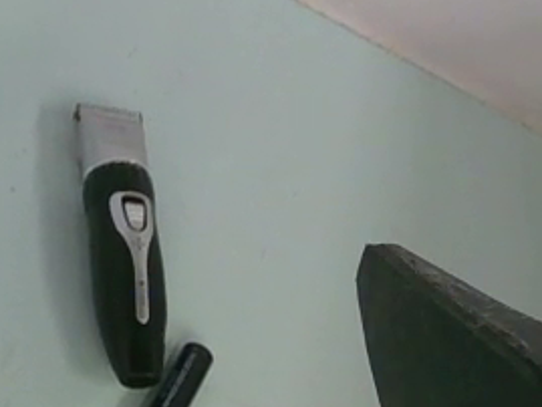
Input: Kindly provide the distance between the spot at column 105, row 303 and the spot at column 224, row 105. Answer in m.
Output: 0.225 metres
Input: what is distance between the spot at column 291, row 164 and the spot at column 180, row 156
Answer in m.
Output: 0.088 metres
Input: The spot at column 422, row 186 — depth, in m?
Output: 0.672 metres
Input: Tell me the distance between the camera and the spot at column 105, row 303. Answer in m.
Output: 0.436 metres
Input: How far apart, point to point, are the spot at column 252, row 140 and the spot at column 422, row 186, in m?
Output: 0.140 metres
